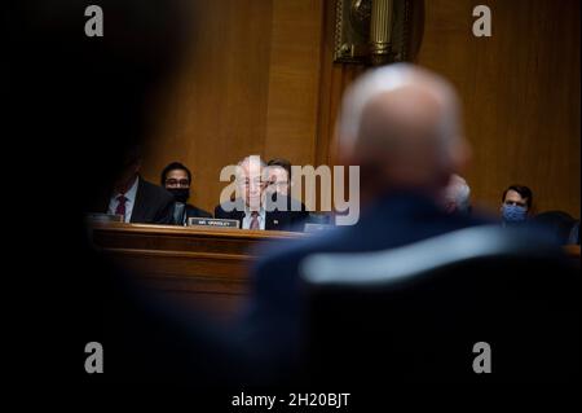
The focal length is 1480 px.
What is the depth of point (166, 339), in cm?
288.5
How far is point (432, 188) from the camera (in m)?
3.268
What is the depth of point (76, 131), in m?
2.765
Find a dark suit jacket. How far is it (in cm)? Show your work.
Location: (287, 259)
Edge pixels: (243, 332), (430, 200)
Size in pixels = sqrt((430 - 243)**2 + (332 - 200)**2) = 229 px
Physical size ~ 49.7 cm
Distance = focal length * physical size / size in pixels = 1480 * 49.7 / 229 = 321.2 cm
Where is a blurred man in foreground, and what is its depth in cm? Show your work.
Location: (392, 193)
Edge pixels: (260, 361), (446, 82)
Size in pixels = sqrt((446 - 260)**2 + (361 - 82)**2) = 335 px
Physical size ~ 74.5 cm
Distance = focal length * physical size / size in pixels = 1480 * 74.5 / 335 = 329.1 cm
